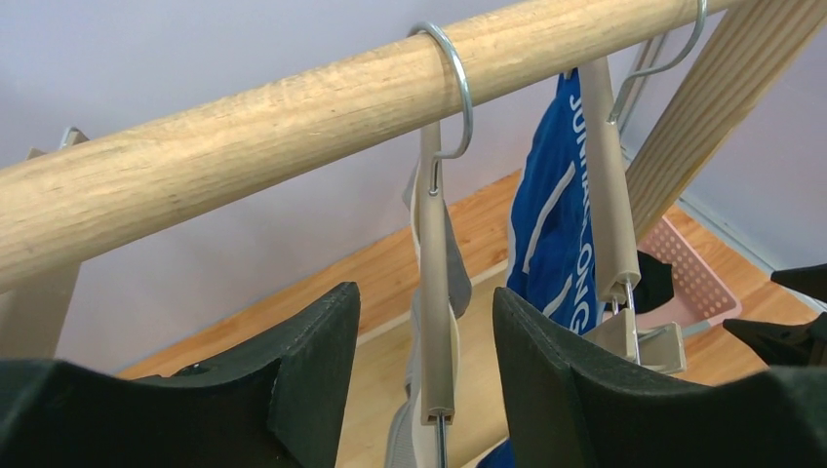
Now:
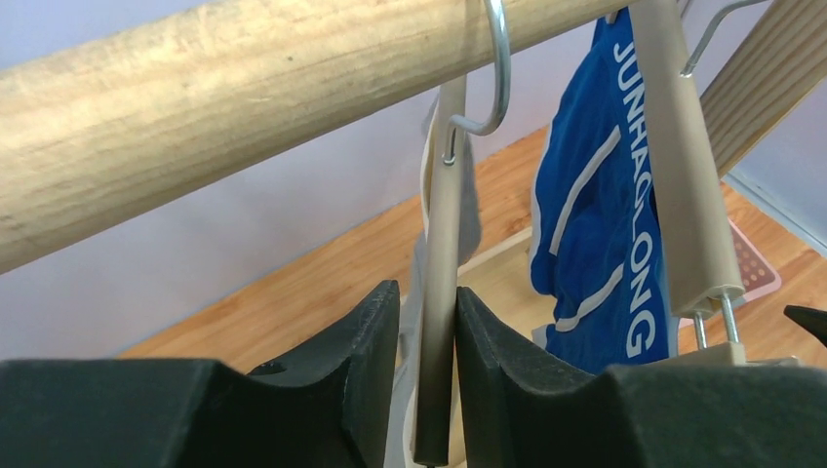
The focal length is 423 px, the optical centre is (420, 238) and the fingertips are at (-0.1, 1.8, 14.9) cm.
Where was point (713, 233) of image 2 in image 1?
[620, 232]
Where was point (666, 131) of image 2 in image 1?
[599, 165]
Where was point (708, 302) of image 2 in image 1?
[620, 287]
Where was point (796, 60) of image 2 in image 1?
[711, 113]
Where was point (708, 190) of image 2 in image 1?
[619, 203]
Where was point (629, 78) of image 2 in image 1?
[581, 123]
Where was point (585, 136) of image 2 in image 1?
[550, 170]
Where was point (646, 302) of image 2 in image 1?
[584, 296]
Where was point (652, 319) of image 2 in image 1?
[587, 307]
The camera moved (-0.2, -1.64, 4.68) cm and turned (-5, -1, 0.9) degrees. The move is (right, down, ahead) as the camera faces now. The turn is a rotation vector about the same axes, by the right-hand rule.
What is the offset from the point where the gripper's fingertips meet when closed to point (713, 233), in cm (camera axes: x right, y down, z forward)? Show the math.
Same point in image 1: (620, 232)
Lens distortion: small
With the camera's turn undone = (620, 232) rotated by (5, 1, -0.9) degrees = (630, 191)
Disparity in x = 630 - 713 = -83 px
Pixels from centre = 630 - 420 = 210 px
Depth = (focal length × move right - pixels from centre × move ahead) / disparity = (423 × (-0.2) - 210 × 4.68) / (-83) = (-84.6 - 982.8) / (-83) = -1067.4 / (-83) = 12.9 cm
Right of the camera ≈ 9.1 cm
Down from the camera ≈ -0.1 cm
From the fingertips = (right, down, depth) - fingertips = (9.1, -0.1, 12.9) - (-0.1, 1.8, 14.9) = (9.2, -1.9, -2.0) cm
Would closing now pinch that exact spot? no
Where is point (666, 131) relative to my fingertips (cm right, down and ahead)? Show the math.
Same point in image 1: (599, 165)
Lens distortion: small
With the camera's turn undone = (599, 165) rotated by (5, 1, -0.9) degrees = (610, 123)
Disparity in x = 610 - 666 = -56 px
Pixels from centre = 610 - 420 = 190 px
Depth = (focal length × move right - pixels from centre × move ahead) / disparity = (423 × (-0.2) - 190 × 4.68) / (-56) = (-84.6 - 889.2) / (-56) = -973.8 / (-56) = 17.4 cm
Right of the camera = (x - centre x) × depth / focal length = (666 - 420) × 17.4 / 423 = 10.1 cm
Down from the camera = (y - centre y) × depth / focal length = (131 - 238) × 17.4 / 423 = -4.4 cm
From the fingertips = (right, down, depth) - fingertips = (10.1, -4.4, 17.4) - (-0.1, 1.8, 14.9) = (10.2, -6.2, 2.5) cm
Would closing now pinch that exact spot? no
